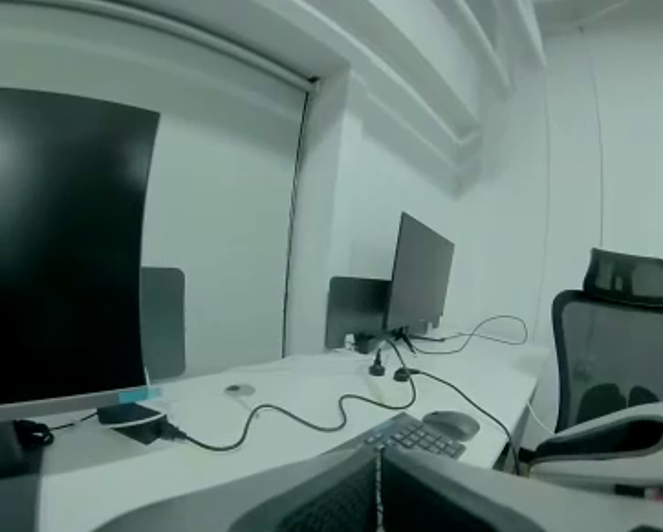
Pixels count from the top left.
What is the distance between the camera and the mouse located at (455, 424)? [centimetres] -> 39.5 centimetres
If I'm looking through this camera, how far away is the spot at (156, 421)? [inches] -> 14.1 inches
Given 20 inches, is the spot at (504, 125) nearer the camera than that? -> no
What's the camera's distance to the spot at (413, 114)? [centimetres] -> 125.5 centimetres
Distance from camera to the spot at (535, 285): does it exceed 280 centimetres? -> no
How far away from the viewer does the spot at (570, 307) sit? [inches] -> 24.9 inches
